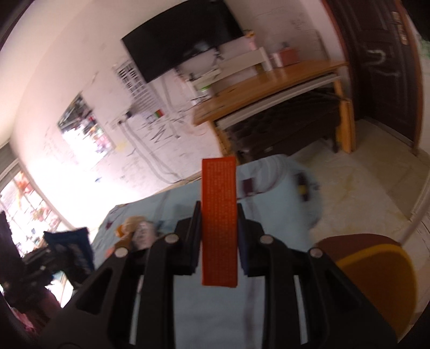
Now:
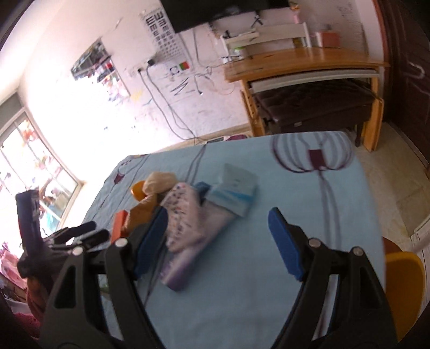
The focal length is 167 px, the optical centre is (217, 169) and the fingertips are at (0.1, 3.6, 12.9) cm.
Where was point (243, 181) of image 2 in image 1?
[186, 215]
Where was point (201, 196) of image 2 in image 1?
[156, 230]
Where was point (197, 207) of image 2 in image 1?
[155, 238]
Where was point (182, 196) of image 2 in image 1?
[145, 231]
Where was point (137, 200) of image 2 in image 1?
[121, 239]
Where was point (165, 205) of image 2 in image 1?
[135, 239]
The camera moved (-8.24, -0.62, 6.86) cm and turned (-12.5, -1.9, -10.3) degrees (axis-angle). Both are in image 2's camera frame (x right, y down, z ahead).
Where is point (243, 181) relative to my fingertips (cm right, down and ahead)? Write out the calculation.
Match in image 1: (186, 215)
Lens distortion: small
With the camera's turn undone = (186, 215) rotated by (12.5, 1.9, 10.3) degrees = (188, 172)
Shift in x = 188 - 243 = -55 px
Pixels from centre = 188 - 217 = -29 px
Depth = (focal length * move right - pixels from centre * move ahead) / shift = (167 * (-8.24) - (-29) * 6.86) / (-55) = (-1376.08 - (-198.94)) / (-55) = -1177.14 / (-55) = 21.4 cm
Right of the camera = (x - centre x) * depth / focal length = (243 - 217) * 21.4 / 167 = 3.3 cm
Down from the camera = (y - centre y) * depth / focal length = (181 - 169) * 21.4 / 167 = 1.5 cm
Offset = (right, down, depth) - fingertips = (3.3, 1.5, 21.4) - (0.1, 3.6, 12.9) = (3.2, -2.1, 8.5) cm
Between the fingers? no
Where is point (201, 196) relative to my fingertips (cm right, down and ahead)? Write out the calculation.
Match in image 1: (156, 230)
Lens distortion: too large to triangulate
Depth by eye: about 20.9 cm
Right of the camera = (x - centre x) * depth / focal length = (201 - 217) * 20.9 / 167 = -2.0 cm
Down from the camera = (y - centre y) * depth / focal length = (196 - 169) * 20.9 / 167 = 3.4 cm
Offset = (right, down, depth) - fingertips = (-2.0, 3.4, 20.9) - (0.1, 3.6, 12.9) = (-2.1, -0.2, 8.0) cm
Between the fingers? no
